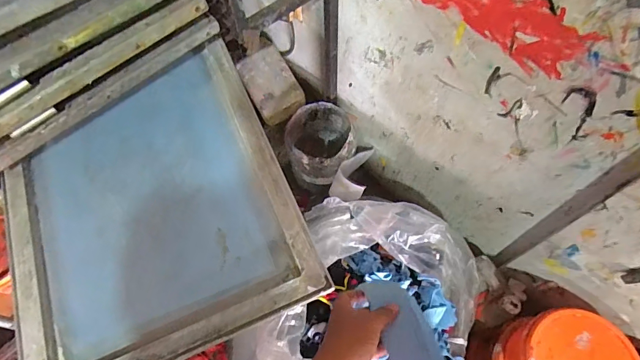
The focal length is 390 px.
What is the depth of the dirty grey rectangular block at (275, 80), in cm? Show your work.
Endpoints: (253, 53), (290, 117)
Real size ~ 26.7 cm
Size in pixels = sqrt((290 - 253)**2 + (117 - 53)**2) = 74 px
Depth = focal length * real size / size in pixels = 390 * 26.7 / 74 = 140.7 cm
